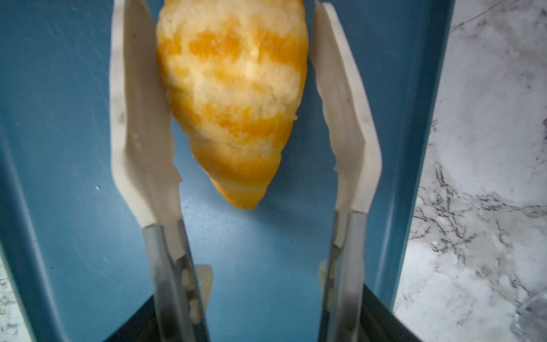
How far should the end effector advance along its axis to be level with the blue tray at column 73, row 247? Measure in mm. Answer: 34 millimeters
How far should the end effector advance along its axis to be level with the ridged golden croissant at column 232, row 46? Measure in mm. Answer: 16 millimeters
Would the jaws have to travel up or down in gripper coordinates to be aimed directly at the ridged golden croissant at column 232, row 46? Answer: Up
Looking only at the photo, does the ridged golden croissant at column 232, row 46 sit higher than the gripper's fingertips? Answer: Yes
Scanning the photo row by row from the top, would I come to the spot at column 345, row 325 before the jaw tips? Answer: No
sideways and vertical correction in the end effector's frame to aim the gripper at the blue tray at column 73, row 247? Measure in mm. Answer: Left by 132 millimeters, down by 20 millimeters
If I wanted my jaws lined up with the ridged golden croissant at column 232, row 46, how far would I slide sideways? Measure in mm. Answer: Left by 10 millimeters
